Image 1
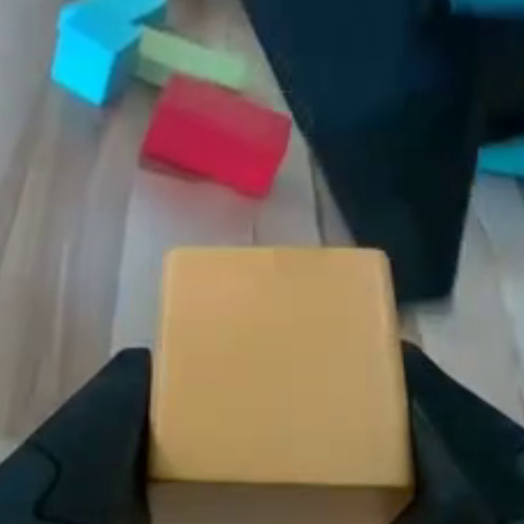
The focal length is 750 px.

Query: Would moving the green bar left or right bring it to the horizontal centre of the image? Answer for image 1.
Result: Right
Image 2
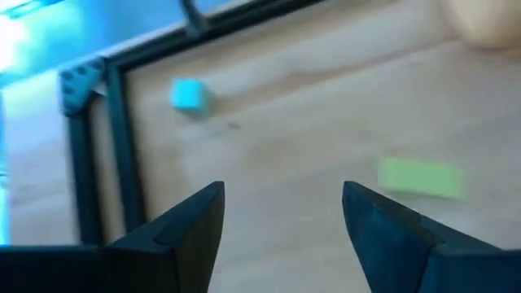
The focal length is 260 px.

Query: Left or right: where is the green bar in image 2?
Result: Right
